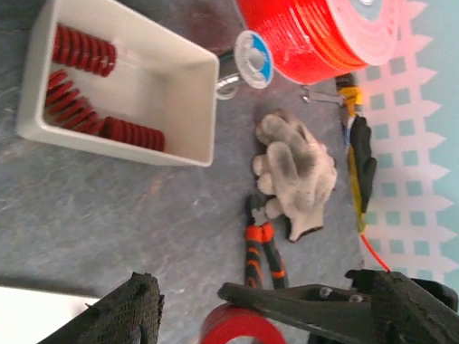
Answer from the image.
Q: Measure the gap from the fingertips to the white bin at (159, 88). (in cm) Roughly is fine. Spell it out.
A: Thirty-two centimetres
Q: teleop check: sideways distance from claw to the smaller red spring at (79, 50) (cm)? Roughly is fine. Spell it out.
A: Sixteen centimetres to the left
Q: Please tell me the depth of the short red spring at (117, 129) as seen from the camera. (in cm) Roughly is fine. Spell it out.
A: Thirty centimetres
Q: What is the projected distance from the fingertips to the smaller red spring at (79, 50) along the approach direction (cm)? Roughly is fine. Spell it out.
A: Twenty-three centimetres
Q: Is the pale glove at (296, 170) leftward or rightward of the gripper?
A: Right
Q: hmm, the short red spring at (117, 129)... left of my hand or right?
A: Left
Q: What is the remaining forward travel for the fingers to reach the pale glove at (296, 170) (cm)? Roughly is fine. Spell it out.
A: Thirty-six centimetres
